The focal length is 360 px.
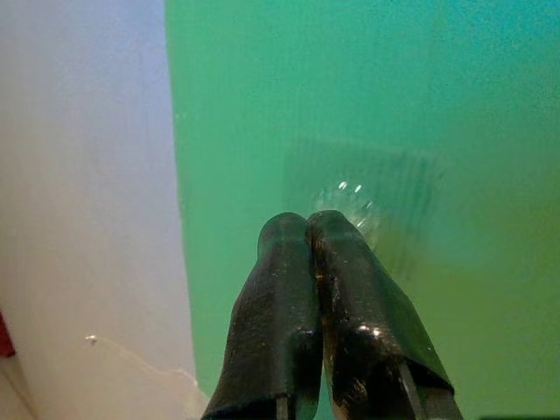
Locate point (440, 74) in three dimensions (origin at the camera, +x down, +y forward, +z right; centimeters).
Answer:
(-3.7, 10.1, 4.6)

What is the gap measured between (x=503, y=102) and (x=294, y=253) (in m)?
0.072

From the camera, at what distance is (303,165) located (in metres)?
0.138

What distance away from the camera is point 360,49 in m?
0.110

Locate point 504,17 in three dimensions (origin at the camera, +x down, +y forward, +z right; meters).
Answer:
(-0.047, 0.088, 0.056)

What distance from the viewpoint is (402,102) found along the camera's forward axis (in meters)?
0.109

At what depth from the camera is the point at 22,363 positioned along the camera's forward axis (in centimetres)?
71.9

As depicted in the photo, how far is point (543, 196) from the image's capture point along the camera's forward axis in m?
0.096

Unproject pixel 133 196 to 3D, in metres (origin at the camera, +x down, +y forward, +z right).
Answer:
(-0.006, 0.236, -0.098)

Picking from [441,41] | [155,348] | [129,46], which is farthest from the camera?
[155,348]

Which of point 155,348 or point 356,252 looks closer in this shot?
point 356,252

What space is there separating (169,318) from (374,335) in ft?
0.750

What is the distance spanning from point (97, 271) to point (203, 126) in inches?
8.51

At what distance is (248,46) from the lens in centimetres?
13.6

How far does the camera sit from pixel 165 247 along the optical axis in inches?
9.05

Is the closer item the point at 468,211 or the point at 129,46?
the point at 468,211

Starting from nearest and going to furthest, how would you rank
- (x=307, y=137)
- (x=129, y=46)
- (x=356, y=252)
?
(x=356, y=252)
(x=307, y=137)
(x=129, y=46)

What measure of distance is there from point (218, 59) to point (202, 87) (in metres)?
0.017

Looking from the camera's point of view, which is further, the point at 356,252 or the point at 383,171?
the point at 383,171

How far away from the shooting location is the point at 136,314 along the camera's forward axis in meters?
0.290

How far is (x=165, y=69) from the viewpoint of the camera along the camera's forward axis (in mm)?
175

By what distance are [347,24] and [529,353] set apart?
0.386 ft

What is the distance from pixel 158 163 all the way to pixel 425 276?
15.5 cm
